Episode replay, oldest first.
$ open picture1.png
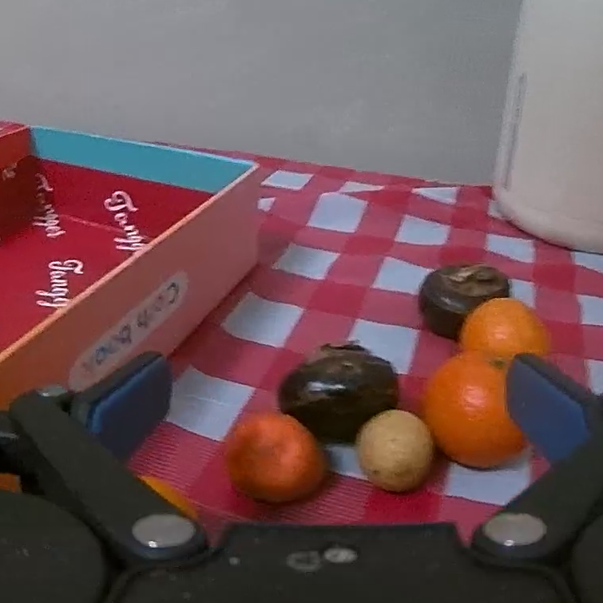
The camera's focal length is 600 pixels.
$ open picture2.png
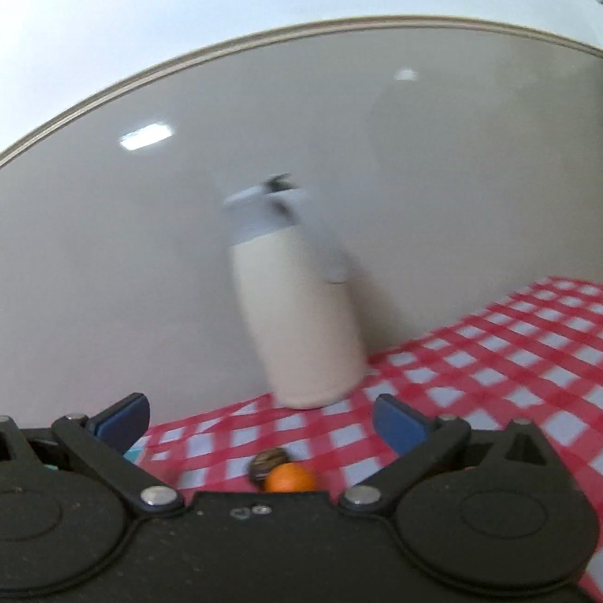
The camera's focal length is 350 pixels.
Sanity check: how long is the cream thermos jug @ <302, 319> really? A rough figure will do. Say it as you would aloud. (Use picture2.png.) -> Two hundred sixty-five millimetres.
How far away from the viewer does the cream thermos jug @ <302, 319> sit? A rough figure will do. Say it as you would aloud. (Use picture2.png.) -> Three hundred seventy-six millimetres.
